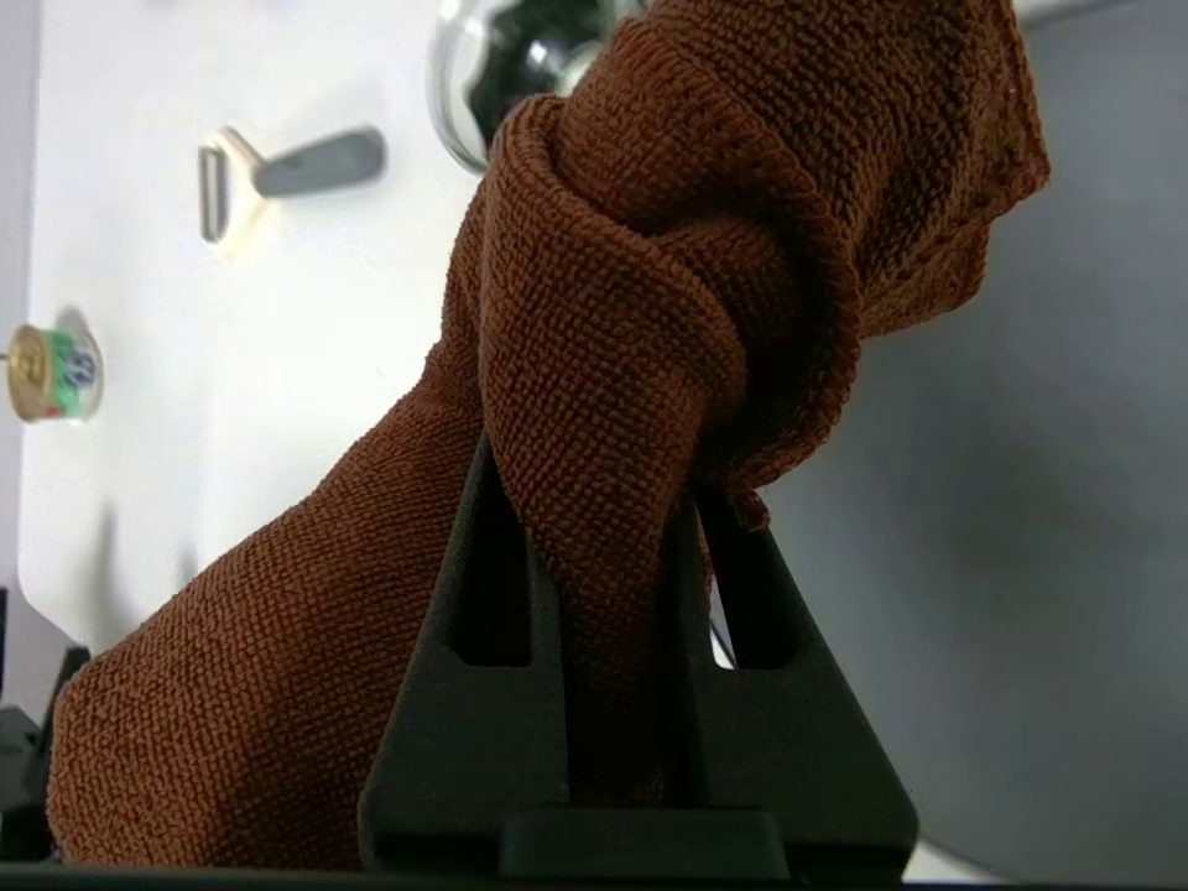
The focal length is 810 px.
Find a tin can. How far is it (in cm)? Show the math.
Pixel: (55, 360)
Opposite edges: (55, 328), (55, 418)
Apparent size = 418 - 328 = 90 px
Actual size ≈ 7.1 cm
Depth = focal length * actual size / apparent size = 810 * 7.1 / 90 = 63.9 cm
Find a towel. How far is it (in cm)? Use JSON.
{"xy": [731, 214], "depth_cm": 10.0}
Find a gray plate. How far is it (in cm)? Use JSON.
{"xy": [1040, 521], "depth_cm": 22.4}
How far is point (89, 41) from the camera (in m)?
0.628
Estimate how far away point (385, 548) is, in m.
0.119
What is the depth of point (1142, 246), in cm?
21.2
